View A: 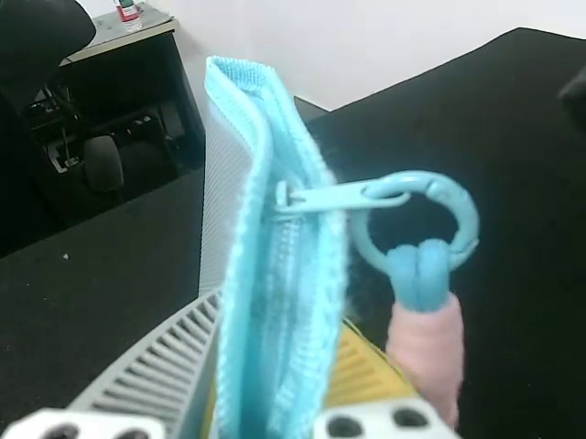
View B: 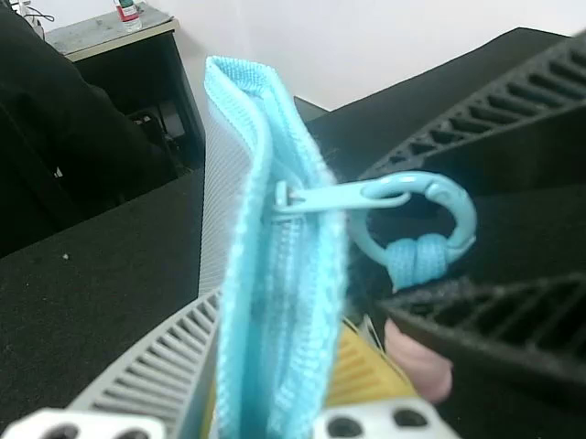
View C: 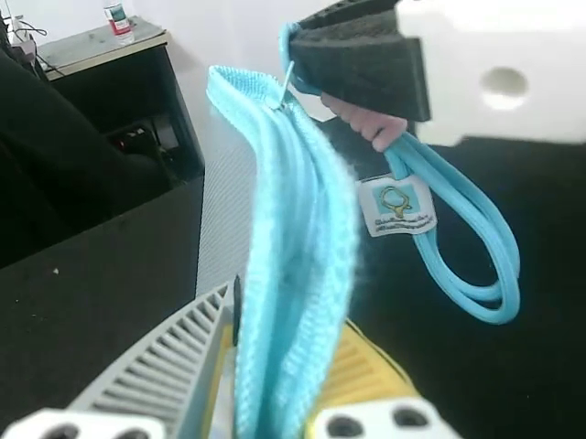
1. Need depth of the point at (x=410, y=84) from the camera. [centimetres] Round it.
10 cm
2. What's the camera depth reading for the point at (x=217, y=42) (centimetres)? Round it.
161 cm
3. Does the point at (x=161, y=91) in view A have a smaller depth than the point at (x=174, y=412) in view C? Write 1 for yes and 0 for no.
0
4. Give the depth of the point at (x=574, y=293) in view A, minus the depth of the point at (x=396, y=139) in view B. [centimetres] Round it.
-14 cm
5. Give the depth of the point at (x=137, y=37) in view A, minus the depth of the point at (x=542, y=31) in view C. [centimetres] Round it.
132 cm
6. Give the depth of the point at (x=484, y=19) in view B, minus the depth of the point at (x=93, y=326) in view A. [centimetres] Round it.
31 cm
